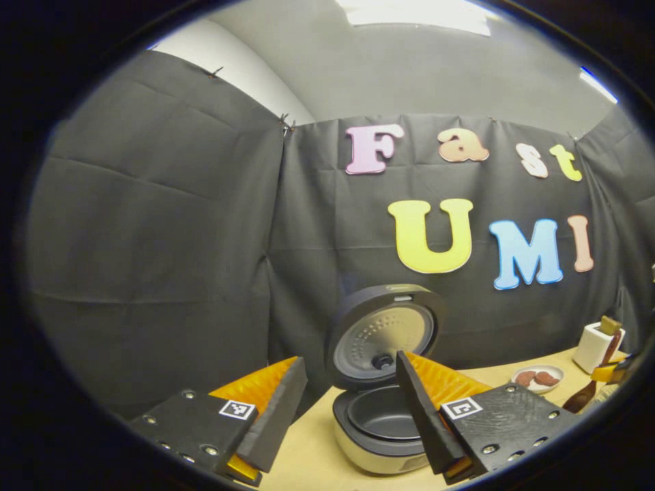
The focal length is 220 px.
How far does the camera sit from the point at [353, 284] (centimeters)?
Roughly 84.6 centimeters from the viewpoint.
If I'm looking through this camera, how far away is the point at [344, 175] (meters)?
I'd say 0.976 meters.
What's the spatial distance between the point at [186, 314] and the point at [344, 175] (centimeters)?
92.0 centimeters
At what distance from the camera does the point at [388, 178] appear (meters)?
0.906 meters from the camera.
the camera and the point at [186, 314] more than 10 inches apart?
yep
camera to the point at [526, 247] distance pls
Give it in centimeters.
Depth: 62.9 centimeters.
